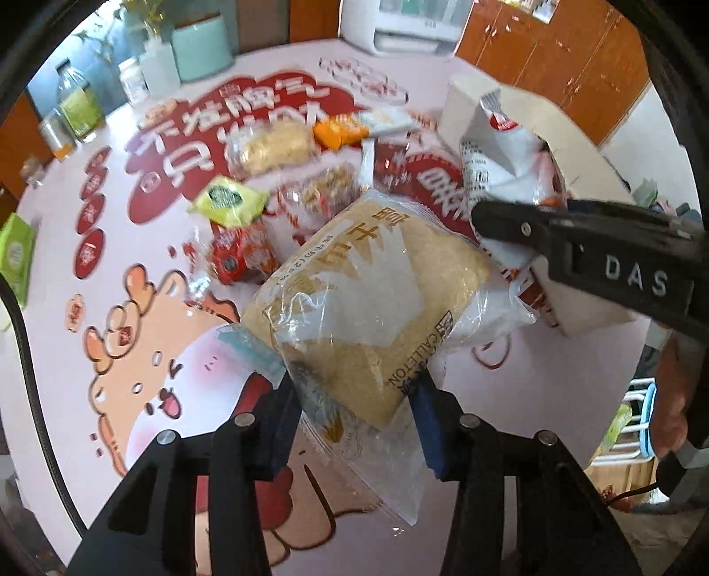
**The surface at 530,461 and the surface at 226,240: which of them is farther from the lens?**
The surface at 226,240.

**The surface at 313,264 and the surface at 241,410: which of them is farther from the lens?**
The surface at 241,410.

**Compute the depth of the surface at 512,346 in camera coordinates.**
Approximately 20.4 centimeters.

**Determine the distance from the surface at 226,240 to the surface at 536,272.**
Approximately 28.0 centimeters.

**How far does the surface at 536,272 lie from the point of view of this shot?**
Approximately 22.9 centimeters.

